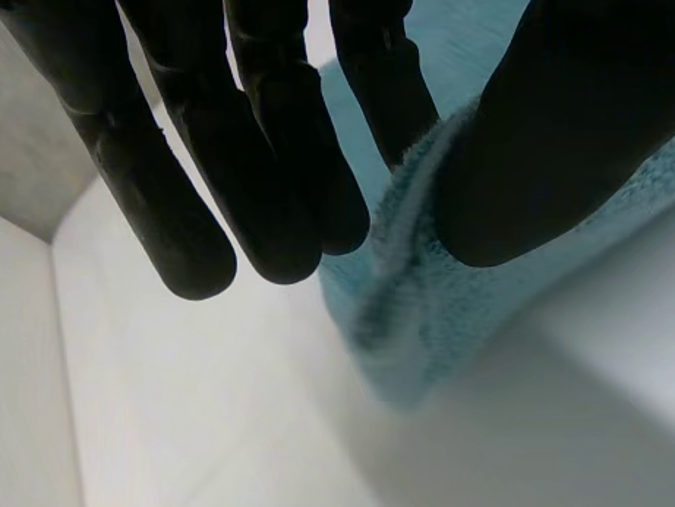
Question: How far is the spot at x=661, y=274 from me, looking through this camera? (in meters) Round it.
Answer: 0.21

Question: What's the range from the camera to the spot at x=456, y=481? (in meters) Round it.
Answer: 0.22

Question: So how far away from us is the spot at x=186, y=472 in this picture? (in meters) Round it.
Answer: 0.33

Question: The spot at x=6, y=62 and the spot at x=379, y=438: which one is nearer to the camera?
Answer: spot at x=379, y=438

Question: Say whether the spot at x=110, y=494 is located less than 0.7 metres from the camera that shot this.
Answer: Yes

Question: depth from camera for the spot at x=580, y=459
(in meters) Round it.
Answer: 0.20

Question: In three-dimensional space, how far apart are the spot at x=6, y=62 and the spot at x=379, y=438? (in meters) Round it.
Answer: 0.63

